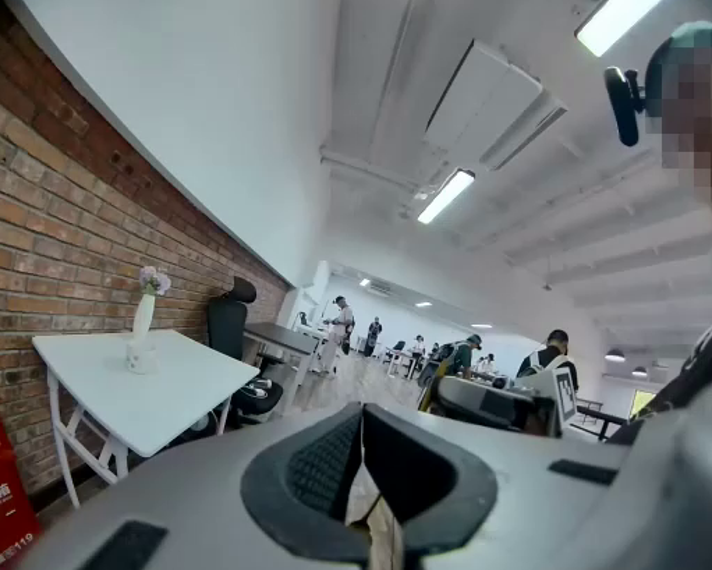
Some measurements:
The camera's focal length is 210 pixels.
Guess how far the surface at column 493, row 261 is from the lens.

402 centimeters.

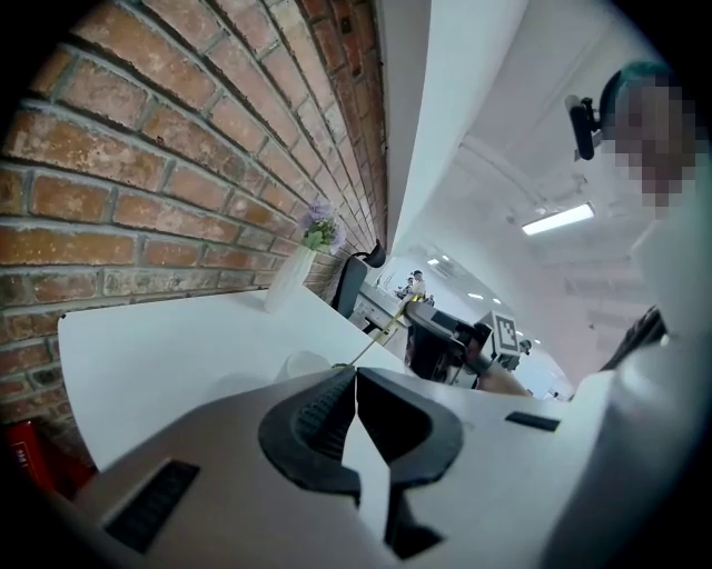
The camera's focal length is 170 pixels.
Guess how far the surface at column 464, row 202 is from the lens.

276 centimeters.

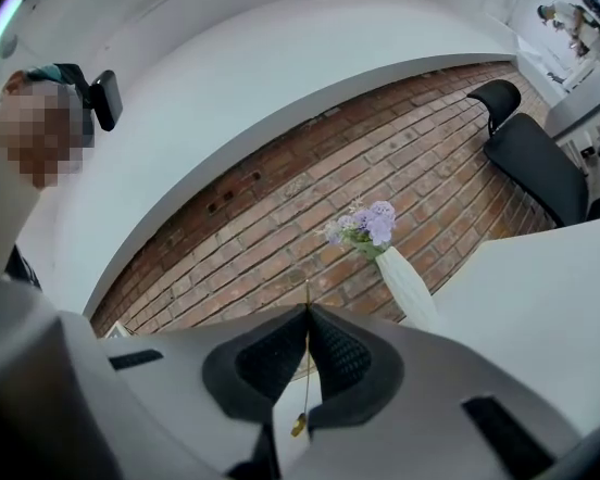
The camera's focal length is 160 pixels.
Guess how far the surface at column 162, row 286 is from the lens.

57 centimeters.

